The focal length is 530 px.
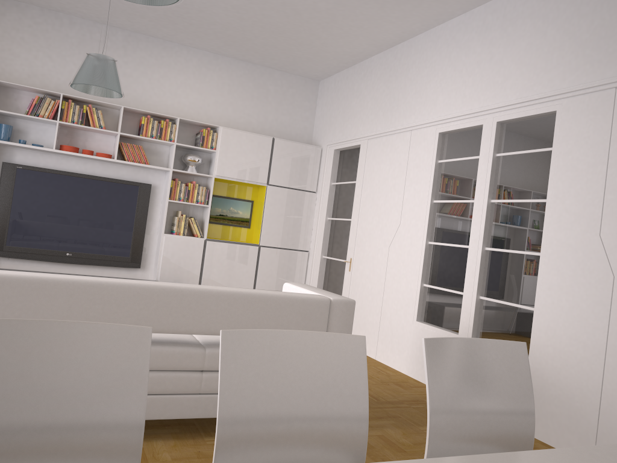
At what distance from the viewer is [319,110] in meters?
7.79

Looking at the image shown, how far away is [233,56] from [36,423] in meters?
6.57

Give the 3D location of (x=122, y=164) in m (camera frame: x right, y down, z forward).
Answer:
(-2.33, -0.69, 6.67)

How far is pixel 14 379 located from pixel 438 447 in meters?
1.27

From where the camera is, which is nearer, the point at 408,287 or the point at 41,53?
the point at 408,287

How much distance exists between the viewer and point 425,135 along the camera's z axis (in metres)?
5.39

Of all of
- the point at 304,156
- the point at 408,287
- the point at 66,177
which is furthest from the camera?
the point at 304,156

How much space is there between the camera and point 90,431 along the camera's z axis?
1300 mm

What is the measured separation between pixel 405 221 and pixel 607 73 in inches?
93.5

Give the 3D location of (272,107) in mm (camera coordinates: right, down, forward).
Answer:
(-518, -1601, 7593)

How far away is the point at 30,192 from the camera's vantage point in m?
6.18

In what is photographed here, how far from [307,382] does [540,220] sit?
3046mm

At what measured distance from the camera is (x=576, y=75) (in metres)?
3.86

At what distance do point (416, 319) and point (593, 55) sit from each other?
107 inches

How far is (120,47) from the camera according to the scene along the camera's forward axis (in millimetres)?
6714

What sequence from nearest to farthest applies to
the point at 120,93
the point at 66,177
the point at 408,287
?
the point at 120,93, the point at 408,287, the point at 66,177

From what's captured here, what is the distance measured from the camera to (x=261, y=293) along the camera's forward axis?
123 inches

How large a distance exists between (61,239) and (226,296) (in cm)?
412

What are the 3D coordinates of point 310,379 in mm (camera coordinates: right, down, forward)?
(4, 474, 1592)

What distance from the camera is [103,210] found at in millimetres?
6522

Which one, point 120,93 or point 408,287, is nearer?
point 120,93

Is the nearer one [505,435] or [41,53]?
[505,435]

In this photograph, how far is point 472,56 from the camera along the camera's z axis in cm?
489
